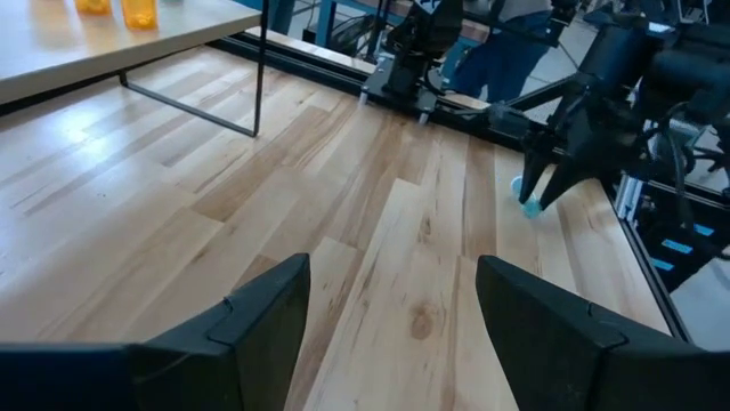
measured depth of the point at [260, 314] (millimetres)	67
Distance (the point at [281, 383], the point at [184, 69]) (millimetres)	611
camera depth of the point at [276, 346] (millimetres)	75
